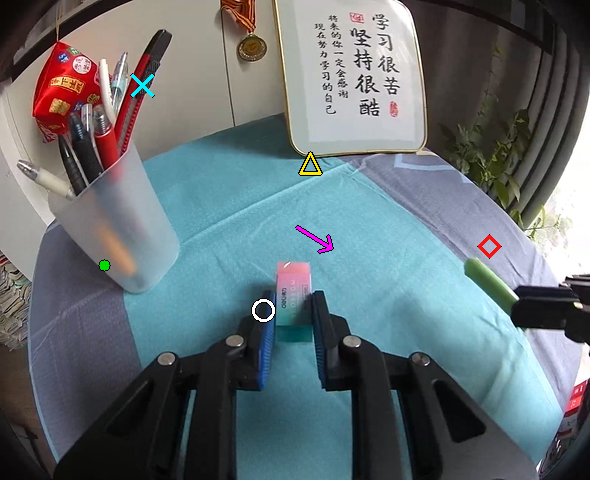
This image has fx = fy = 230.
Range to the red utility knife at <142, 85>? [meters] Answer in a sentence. The camera is 0.079 meters from the red utility knife at <142, 85>.
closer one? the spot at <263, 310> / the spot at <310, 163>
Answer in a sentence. The spot at <263, 310> sits closer.
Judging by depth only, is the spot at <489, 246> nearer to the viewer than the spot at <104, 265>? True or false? false
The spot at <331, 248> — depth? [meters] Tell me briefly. 0.169 meters or so.
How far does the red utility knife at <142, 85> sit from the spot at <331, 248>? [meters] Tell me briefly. Around 0.168 meters.
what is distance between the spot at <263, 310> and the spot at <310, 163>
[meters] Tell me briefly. Somewhere around 0.180 meters.
